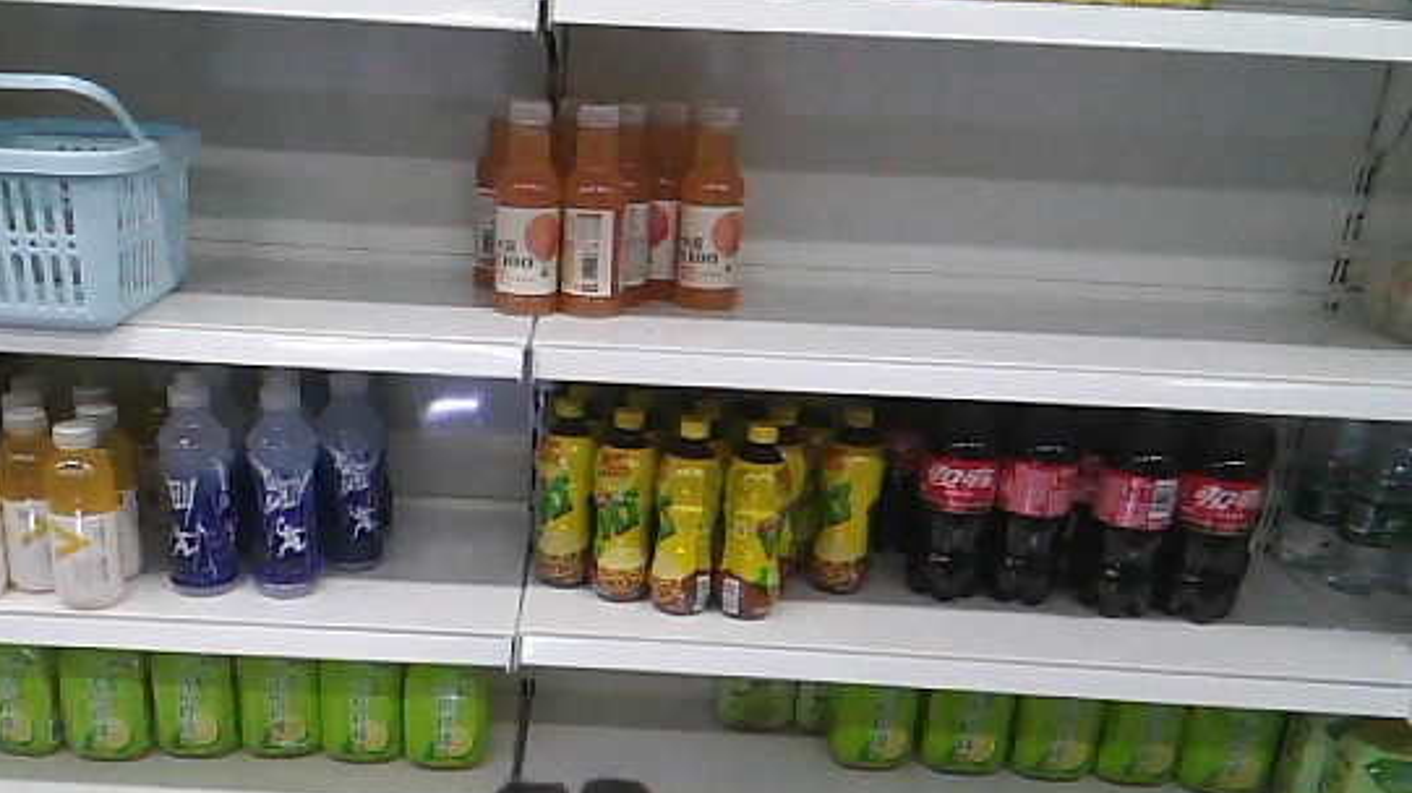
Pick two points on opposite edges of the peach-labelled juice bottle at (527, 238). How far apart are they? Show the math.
Real size ~ 19.8 cm
Endpoints: (525, 314), (531, 100)
Size in the image = sqrt((531 - 525)**2 + (314 - 100)**2) = 214 px
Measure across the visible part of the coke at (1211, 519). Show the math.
Real size ~ 7.4 cm
Endpoints: (1178, 510), (1251, 530)
Size in the image = sqrt((1251 - 1178)**2 + (530 - 510)**2) = 76 px
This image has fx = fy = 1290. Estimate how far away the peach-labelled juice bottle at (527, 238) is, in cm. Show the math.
Depth = focal length * real size / size in the image = 1290 * 19.8 / 214 = 119.4 cm
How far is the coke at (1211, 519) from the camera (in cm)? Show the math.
Depth = focal length * real size / size in the image = 1290 * 7.4 / 76 = 125.6 cm
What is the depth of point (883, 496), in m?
1.456
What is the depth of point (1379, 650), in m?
1.341
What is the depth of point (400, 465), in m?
1.608
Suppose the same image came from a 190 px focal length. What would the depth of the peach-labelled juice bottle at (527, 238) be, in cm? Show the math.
Depth = focal length * real size / size in the image = 190 * 19.8 / 214 = 17.6 cm
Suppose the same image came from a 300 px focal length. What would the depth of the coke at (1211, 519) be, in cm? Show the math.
Depth = focal length * real size / size in the image = 300 * 7.4 / 76 = 29.2 cm
